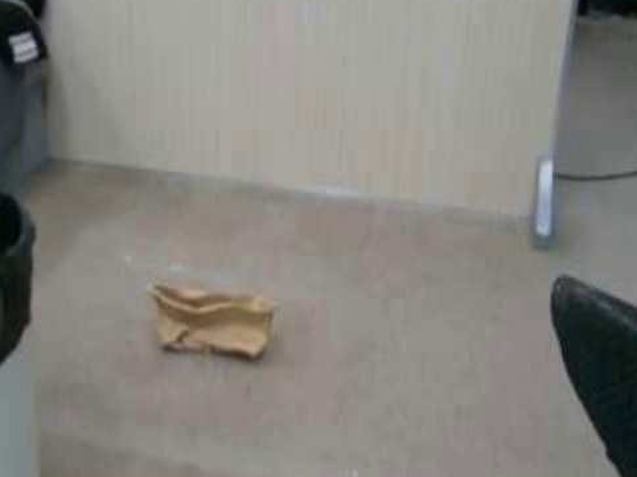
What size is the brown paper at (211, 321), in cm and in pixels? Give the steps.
Actual size: about 18.2 cm
Opposite edges: (156, 315), (270, 328)
Apparent size = sqrt((270 - 156)^2 + (328 - 315)^2) = 115 px
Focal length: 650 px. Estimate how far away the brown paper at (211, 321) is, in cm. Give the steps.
Distance from the camera = focal length * actual size / apparent size = 650 * 18.2 / 115 = 102.9 cm
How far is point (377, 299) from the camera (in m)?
1.16
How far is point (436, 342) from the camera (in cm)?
105.5
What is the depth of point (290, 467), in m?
0.83
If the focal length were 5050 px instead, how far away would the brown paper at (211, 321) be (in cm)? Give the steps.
Distance from the camera = focal length * actual size / apparent size = 5050 * 18.2 / 115 = 799.2 cm
